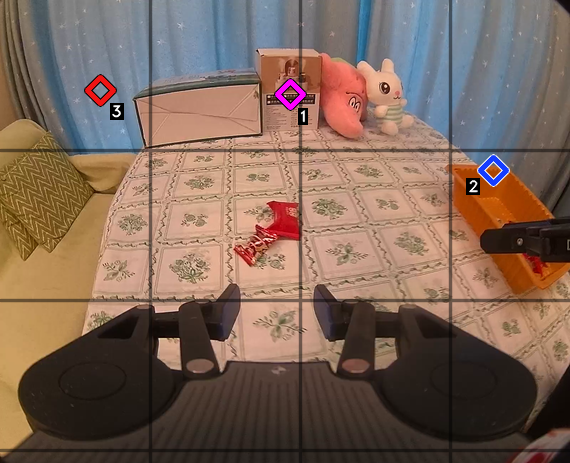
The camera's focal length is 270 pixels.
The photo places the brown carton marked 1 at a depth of 54 cm.
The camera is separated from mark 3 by 82 cm.
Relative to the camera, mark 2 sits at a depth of 40 cm.
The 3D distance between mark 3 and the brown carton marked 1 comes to 86 cm.
